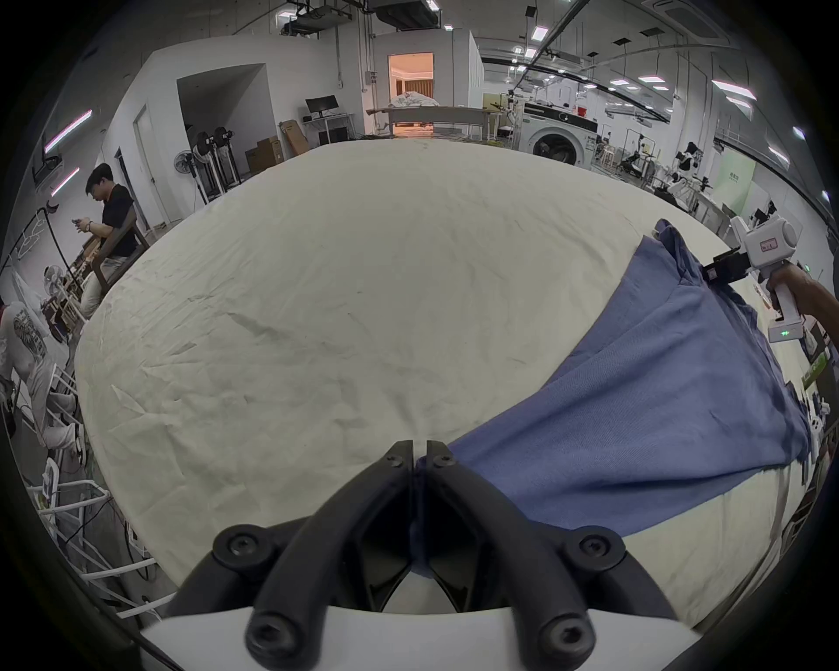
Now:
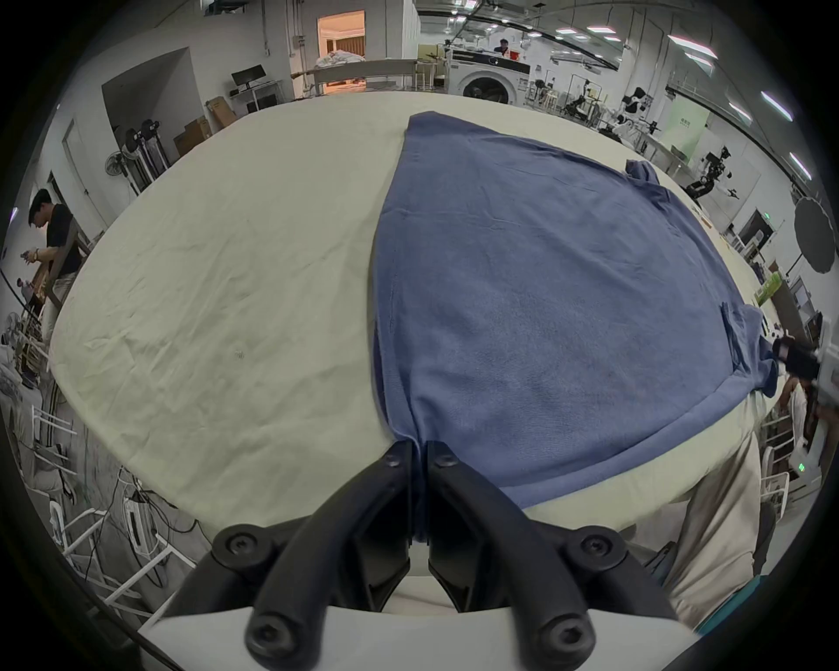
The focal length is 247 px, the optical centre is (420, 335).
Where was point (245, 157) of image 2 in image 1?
[330, 201]
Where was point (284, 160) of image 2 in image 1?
[383, 220]
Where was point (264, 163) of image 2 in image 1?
[357, 218]
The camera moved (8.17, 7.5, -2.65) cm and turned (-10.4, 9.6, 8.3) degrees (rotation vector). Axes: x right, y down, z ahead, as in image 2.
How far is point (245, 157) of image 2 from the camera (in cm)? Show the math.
Match in image 1: (330, 201)
Lens distortion: too large to triangulate
Estimated depth ≈ 27.2 cm
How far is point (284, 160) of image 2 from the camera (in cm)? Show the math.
Match in image 1: (383, 220)
Lens distortion: too large to triangulate
Estimated depth ≈ 25.1 cm
